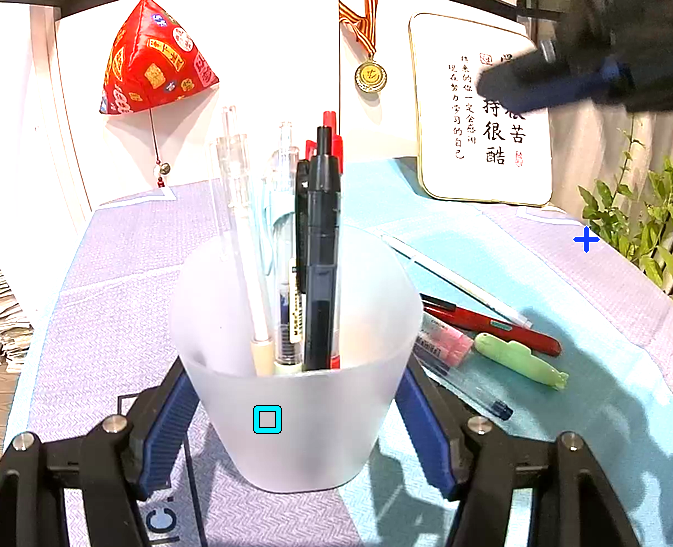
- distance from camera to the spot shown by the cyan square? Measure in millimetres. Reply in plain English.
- From the look of it, the spot shown by the cyan square is 83 mm from the camera.
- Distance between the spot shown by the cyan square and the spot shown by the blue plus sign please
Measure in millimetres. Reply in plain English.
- Measured point to point, the spot shown by the cyan square and the spot shown by the blue plus sign are 407 mm apart.
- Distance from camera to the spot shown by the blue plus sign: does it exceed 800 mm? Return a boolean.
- false
